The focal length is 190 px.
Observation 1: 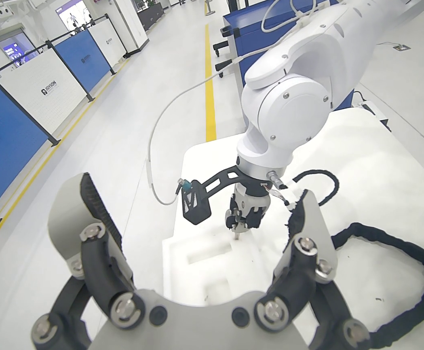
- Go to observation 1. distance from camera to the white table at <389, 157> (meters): 0.463
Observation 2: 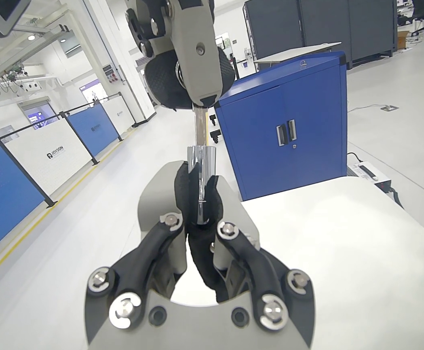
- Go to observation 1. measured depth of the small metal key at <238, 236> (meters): 0.410
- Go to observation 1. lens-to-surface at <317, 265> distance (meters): 0.079
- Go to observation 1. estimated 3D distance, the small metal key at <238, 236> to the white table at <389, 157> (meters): 0.411
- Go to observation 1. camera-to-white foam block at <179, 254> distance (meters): 0.423
